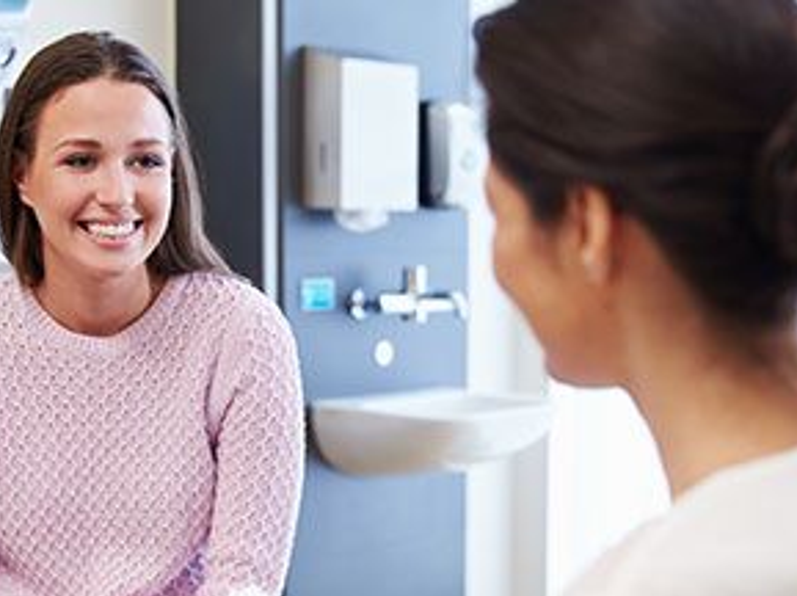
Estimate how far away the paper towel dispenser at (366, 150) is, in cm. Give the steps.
Edge pixels: (359, 57), (358, 231)
Physical size ≈ 31.9 cm
Size in pixels = √((359 - 358)² + (231 - 57)²) = 174 px
Focal length ≈ 1450 px
Distance from the camera = focal length · physical size / size in pixels = 1450 · 31.9 / 174 = 265.8 cm
